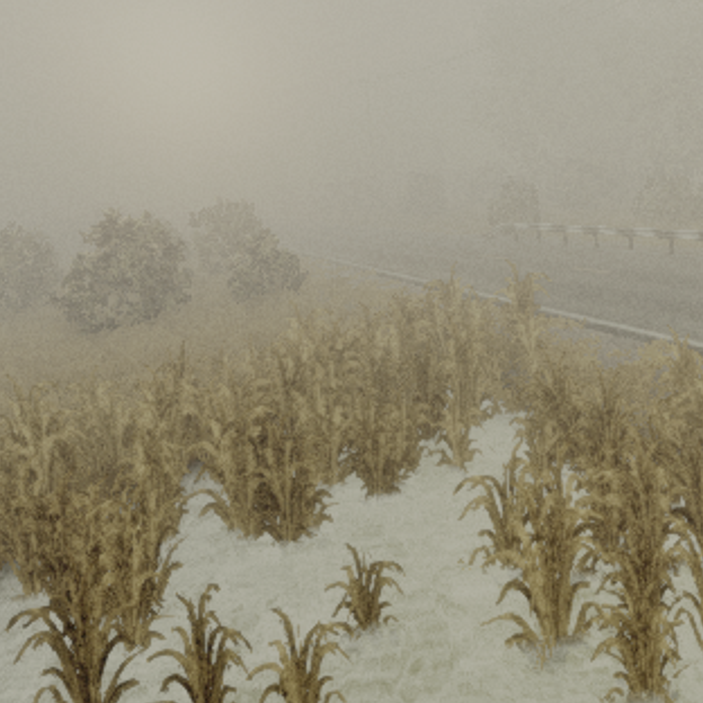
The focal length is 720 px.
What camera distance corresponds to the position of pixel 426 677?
755cm

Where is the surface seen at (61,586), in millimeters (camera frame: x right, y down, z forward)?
(-3030, 2418, 8682)

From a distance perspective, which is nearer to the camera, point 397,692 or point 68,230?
point 397,692

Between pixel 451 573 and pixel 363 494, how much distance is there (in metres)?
2.28

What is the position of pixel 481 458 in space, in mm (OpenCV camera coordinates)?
(2099, 1619, 11653)

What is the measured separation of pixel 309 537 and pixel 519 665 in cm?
283

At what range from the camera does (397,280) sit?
25.3m

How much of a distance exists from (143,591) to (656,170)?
34.8m

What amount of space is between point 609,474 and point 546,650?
1749 millimetres

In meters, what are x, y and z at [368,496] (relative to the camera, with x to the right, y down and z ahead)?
(0.31, 1.99, 10.85)

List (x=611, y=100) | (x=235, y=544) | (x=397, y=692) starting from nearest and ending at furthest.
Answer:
(x=397, y=692) < (x=235, y=544) < (x=611, y=100)

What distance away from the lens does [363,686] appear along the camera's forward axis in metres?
7.57

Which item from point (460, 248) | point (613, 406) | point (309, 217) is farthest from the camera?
point (309, 217)

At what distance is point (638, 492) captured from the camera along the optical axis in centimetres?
744

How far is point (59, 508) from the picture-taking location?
8.18m

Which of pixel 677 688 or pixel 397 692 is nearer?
pixel 677 688

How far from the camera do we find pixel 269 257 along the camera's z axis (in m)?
25.0

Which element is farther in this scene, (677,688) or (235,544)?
(235,544)
